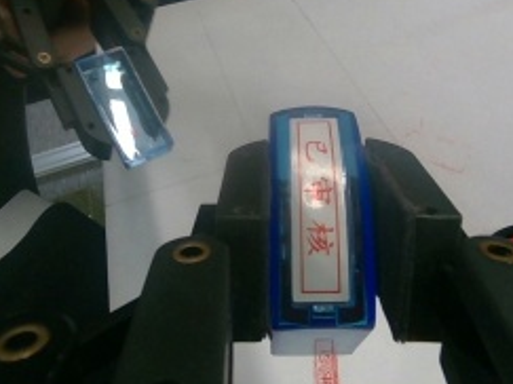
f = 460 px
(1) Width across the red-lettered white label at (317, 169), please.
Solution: ~1.0 centimeters
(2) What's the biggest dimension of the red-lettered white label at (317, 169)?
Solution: ~3.7 centimeters
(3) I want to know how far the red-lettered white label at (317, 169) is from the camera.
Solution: ~9.2 centimeters
